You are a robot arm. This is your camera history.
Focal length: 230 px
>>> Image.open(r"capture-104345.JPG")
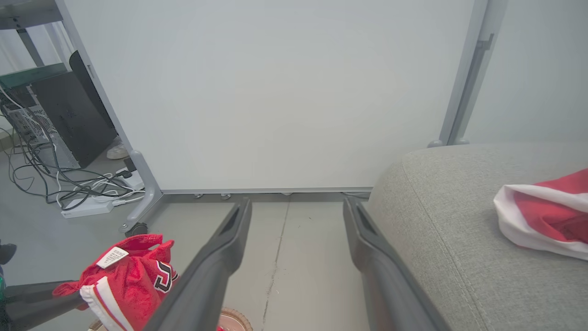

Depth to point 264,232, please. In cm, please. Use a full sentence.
The distance from the camera to point 264,232 comes out to 68.9 centimetres.
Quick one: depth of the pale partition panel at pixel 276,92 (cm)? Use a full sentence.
The estimated depth of the pale partition panel at pixel 276,92 from the camera is 58.6 centimetres.
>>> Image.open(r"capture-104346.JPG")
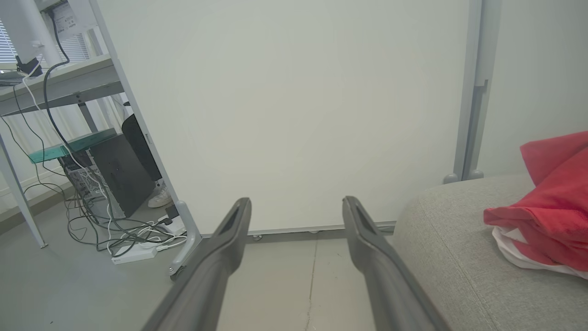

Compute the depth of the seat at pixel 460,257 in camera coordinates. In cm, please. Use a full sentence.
The distance from the camera to the seat at pixel 460,257 is 28.1 centimetres.
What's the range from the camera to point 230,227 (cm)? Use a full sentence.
From where the picture was taken, point 230,227 is about 8.9 centimetres away.
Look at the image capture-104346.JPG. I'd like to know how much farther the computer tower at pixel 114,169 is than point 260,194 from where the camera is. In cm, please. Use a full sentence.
Along the optical axis, the computer tower at pixel 114,169 is offset behind point 260,194 by 48.6 centimetres.
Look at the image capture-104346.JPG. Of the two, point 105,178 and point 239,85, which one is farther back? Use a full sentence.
Of point 105,178 and point 239,85, the camera is farther from point 105,178.
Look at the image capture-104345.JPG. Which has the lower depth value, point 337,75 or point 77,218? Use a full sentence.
For point 337,75 versus point 77,218, closer to the camera is point 337,75.
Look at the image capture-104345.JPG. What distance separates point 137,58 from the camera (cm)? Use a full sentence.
Point 137,58 lies at roughly 55.5 centimetres from the camera.
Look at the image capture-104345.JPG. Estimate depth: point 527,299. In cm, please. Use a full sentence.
Seen from the camera, point 527,299 lies at a depth of 15.9 centimetres.
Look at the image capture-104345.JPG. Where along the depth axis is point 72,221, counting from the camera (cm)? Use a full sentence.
The camera is separated from point 72,221 by 80.4 centimetres.
